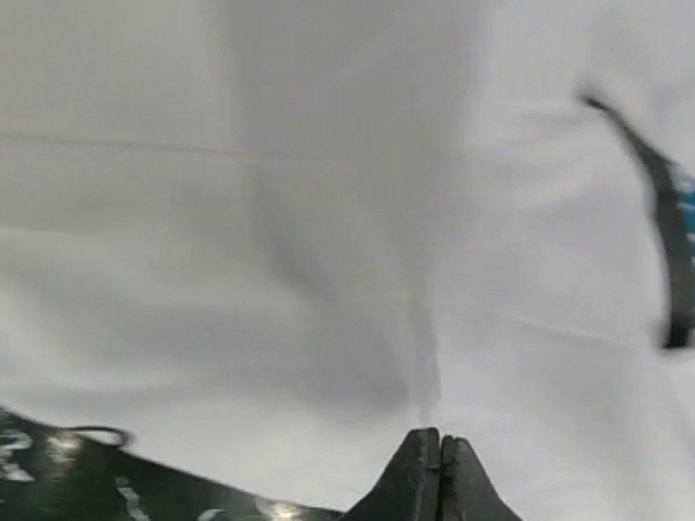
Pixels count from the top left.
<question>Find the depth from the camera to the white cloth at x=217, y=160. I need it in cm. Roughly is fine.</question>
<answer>14</answer>
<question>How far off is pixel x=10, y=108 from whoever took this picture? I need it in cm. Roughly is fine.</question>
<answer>13</answer>
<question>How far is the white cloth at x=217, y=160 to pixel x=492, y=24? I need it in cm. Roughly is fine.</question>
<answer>5</answer>
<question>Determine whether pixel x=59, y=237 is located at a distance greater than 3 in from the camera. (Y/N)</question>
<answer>Y</answer>
